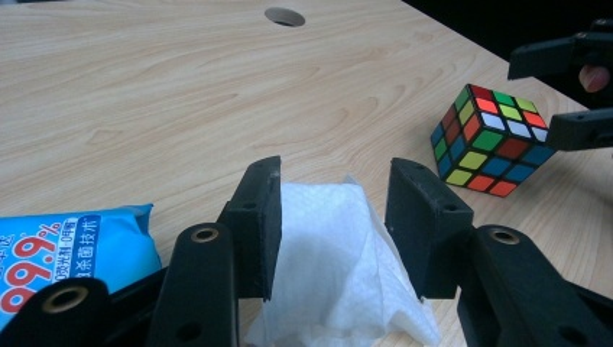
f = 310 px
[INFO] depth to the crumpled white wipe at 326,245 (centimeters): 11.3
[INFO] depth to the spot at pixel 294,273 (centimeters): 11.0
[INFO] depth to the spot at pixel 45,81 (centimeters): 22.3
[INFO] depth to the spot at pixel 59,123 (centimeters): 20.1
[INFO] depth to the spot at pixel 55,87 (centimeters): 22.1
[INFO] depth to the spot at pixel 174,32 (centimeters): 30.2
